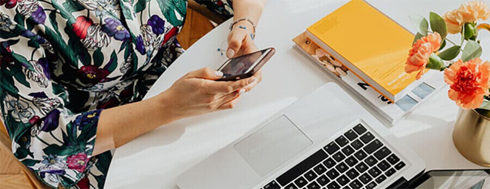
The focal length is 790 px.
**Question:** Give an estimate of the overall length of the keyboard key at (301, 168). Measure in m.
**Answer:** 0.10 metres

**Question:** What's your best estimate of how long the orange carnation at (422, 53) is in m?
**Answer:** 0.08 metres

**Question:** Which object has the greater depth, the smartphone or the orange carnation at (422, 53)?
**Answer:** The smartphone

